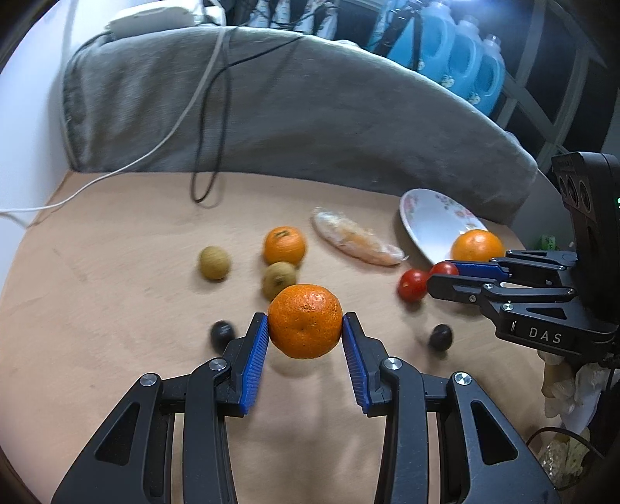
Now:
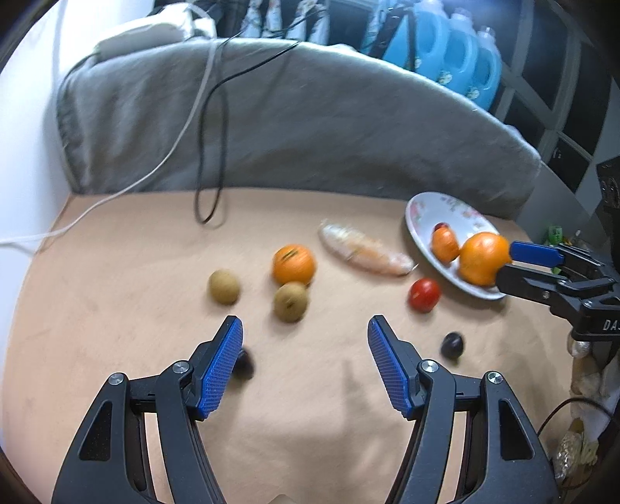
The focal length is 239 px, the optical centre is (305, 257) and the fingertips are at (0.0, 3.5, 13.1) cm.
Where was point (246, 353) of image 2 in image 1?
[232, 330]
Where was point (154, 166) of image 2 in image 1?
[153, 147]
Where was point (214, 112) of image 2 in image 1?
[217, 96]
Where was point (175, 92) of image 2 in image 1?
[181, 74]
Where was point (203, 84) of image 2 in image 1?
[208, 68]
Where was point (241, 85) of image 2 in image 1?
[245, 71]
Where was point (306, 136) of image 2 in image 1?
[305, 125]
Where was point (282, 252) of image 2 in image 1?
[274, 234]
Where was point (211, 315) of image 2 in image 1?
[200, 291]
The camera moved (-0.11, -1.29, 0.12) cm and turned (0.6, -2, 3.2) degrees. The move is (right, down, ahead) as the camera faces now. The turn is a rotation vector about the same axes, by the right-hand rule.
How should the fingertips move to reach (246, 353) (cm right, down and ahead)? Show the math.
In image 1: (232, 330)
Lens distortion: too large to triangulate
Depth by eye ≈ 14.3 cm
Right of the camera ≈ -3.9 cm
Down from the camera ≈ 6.2 cm
Offset = (right, down, depth) − fingertips = (-3.9, 6.2, 14.3) − (0.0, 3.5, 13.1) = (-3.9, 2.7, 1.2) cm
Is that point where the fingertips would close? no
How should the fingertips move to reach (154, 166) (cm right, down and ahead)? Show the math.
In image 1: (153, 147)
Lens distortion: too large to triangulate
Depth by eye ≈ 24.0 cm
Right of the camera ≈ -19.1 cm
Down from the camera ≈ -11.4 cm
Offset = (right, down, depth) − fingertips = (-19.1, -11.4, 24.0) − (0.0, 3.5, 13.1) = (-19.1, -14.9, 10.9) cm
Is that point where the fingertips would close? no
